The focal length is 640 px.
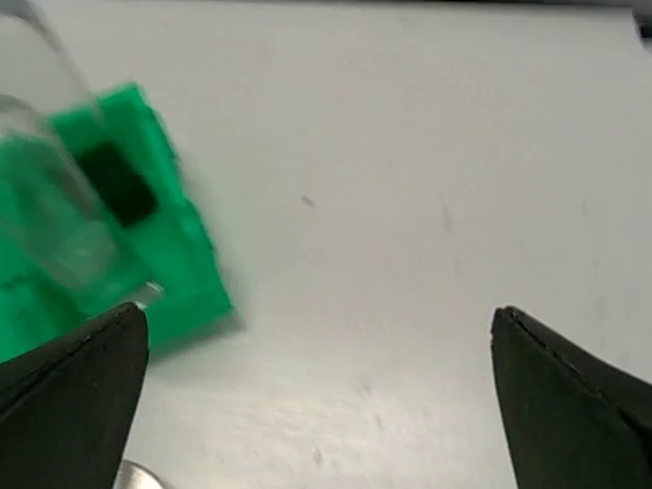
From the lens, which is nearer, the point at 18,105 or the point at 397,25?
the point at 18,105

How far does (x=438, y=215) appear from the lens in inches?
19.43

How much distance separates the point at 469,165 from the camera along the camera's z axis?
0.511m

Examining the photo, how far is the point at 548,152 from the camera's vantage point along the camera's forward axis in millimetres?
510

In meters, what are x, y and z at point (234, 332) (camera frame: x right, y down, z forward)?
(-0.066, 0.064, 0.466)

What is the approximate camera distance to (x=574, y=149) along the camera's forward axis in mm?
509

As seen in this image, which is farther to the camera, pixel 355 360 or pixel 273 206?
pixel 273 206

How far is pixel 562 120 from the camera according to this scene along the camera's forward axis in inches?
20.57

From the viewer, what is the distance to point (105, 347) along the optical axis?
0.125 meters

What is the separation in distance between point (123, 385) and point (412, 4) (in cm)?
54.1

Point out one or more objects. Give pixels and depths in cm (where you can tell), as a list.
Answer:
- cruet [20,161]: 33.1 cm
- green tray [183,259]

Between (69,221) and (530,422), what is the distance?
333mm

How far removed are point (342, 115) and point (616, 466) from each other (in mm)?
485

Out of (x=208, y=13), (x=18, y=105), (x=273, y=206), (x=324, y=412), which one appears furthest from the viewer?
(x=208, y=13)

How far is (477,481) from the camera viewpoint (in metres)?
0.404

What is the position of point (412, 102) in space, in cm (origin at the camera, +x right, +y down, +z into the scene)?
(7.4, -12.1, 54.5)

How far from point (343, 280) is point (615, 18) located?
350 mm

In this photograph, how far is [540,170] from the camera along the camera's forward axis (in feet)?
1.649
